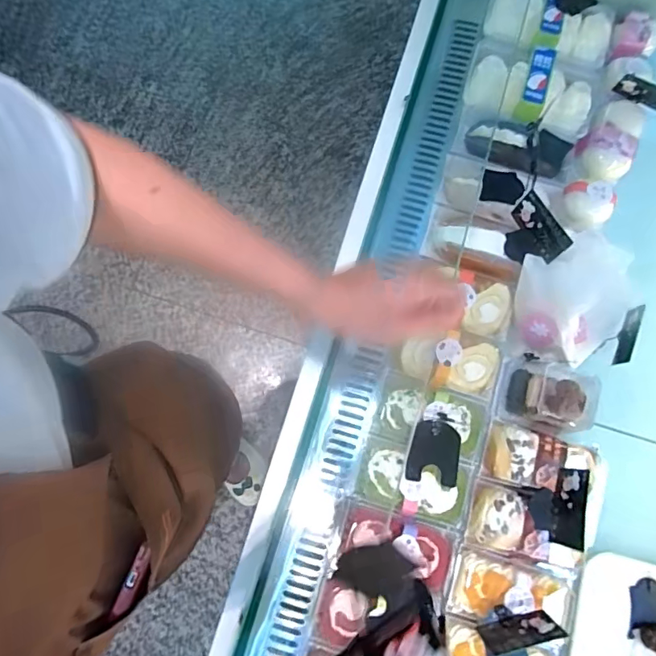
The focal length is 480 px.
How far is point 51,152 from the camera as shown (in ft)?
0.843

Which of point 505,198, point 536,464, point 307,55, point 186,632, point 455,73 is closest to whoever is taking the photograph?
point 536,464

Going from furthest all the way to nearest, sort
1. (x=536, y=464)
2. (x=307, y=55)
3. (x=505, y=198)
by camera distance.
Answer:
(x=307, y=55) > (x=505, y=198) > (x=536, y=464)

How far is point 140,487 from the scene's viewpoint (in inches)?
16.08

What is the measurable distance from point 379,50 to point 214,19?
565mm

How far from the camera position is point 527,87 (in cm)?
76.0

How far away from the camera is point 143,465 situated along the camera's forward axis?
42.0 centimetres

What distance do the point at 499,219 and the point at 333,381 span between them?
13.91 inches

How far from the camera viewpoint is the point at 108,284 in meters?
1.402

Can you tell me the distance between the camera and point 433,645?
0.250 meters

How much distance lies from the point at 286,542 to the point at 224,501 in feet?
2.127

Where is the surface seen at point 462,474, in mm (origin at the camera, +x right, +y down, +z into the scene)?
(187, 204, 670)

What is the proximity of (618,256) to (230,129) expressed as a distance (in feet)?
4.004

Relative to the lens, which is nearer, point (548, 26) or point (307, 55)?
point (548, 26)

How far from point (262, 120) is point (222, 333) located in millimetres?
698

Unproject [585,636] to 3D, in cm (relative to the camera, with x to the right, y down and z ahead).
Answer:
(35.6, 42.6, 66.5)

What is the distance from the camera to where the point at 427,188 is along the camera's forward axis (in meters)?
0.774

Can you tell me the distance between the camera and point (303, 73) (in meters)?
1.556

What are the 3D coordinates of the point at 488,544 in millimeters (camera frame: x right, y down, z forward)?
(209, 282, 627)

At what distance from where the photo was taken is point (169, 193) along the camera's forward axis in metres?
0.325

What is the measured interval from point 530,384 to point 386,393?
0.200m

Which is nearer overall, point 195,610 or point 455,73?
point 455,73

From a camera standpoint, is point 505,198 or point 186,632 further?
point 186,632
